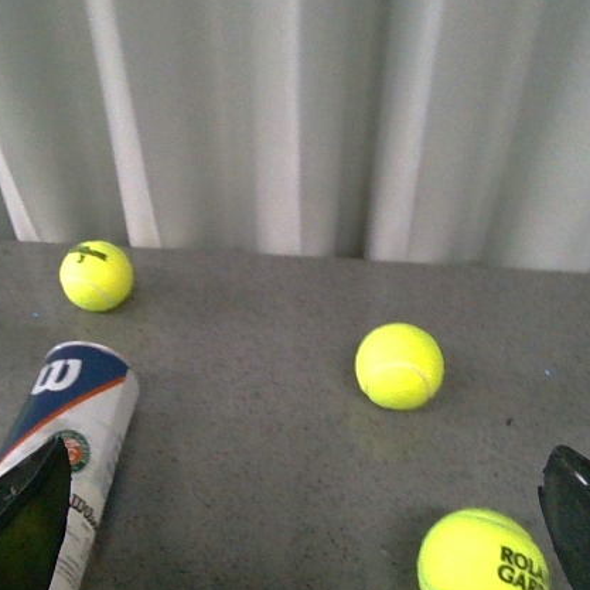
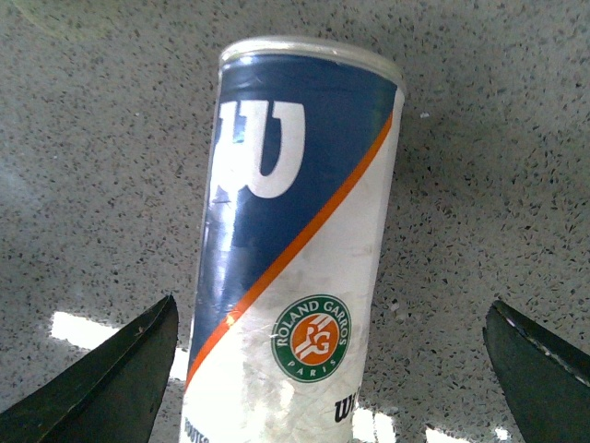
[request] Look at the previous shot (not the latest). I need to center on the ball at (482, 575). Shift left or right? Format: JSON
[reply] {"value": "right"}
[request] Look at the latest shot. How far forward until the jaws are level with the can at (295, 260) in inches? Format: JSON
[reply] {"value_in": 0.7}
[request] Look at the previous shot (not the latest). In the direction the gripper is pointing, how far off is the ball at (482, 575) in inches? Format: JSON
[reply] {"value_in": 4.3}
